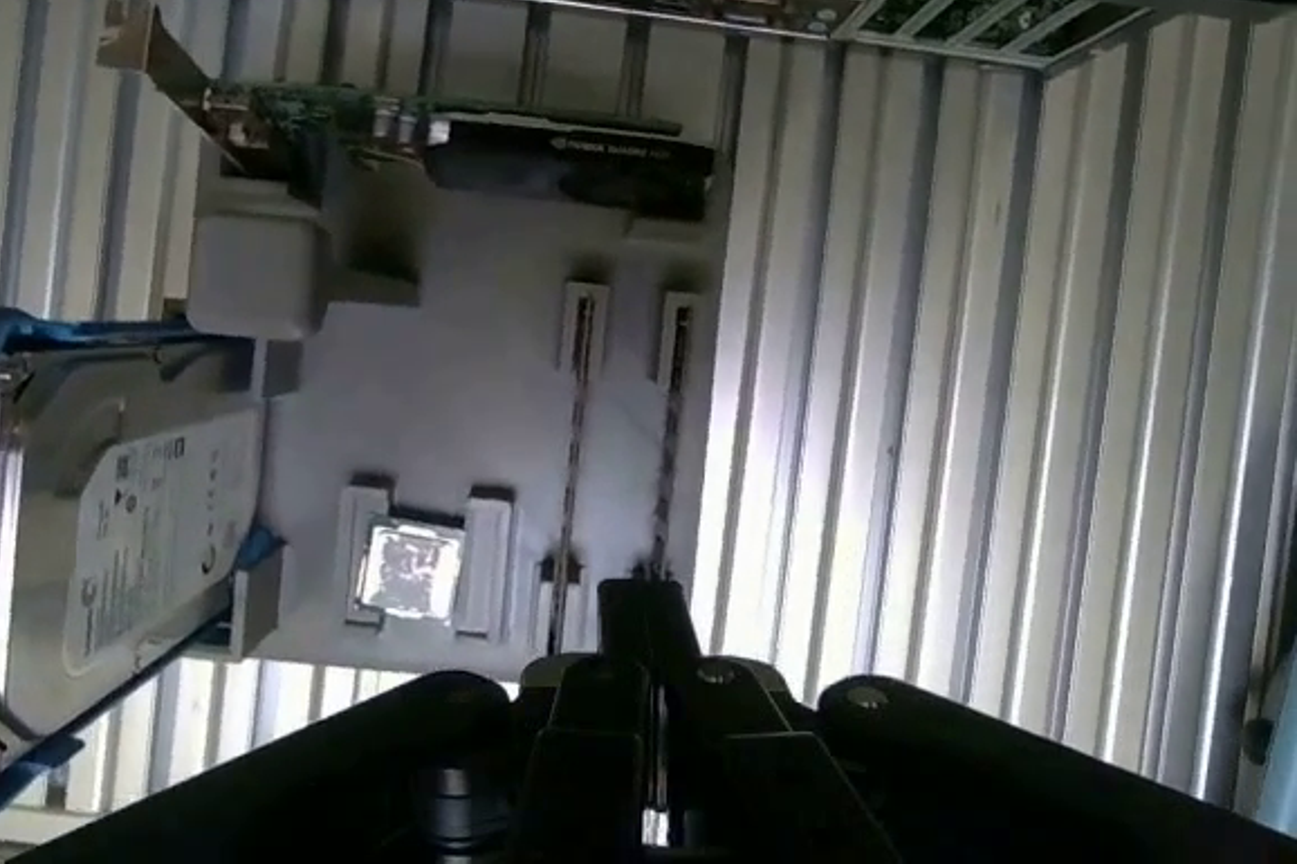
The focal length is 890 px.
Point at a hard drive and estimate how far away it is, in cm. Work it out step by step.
Pixel: (97, 465)
Endpoints: (50, 737), (111, 340)
Apparent size = sqrt((111 - 50)^2 + (737 - 340)^2) = 402 px
Actual size: about 10.1 cm
Distance = focal length * actual size / apparent size = 890 * 10.1 / 402 = 22.4 cm
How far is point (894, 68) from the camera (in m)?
0.346
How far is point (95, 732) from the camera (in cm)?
35.4
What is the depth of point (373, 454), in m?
0.343
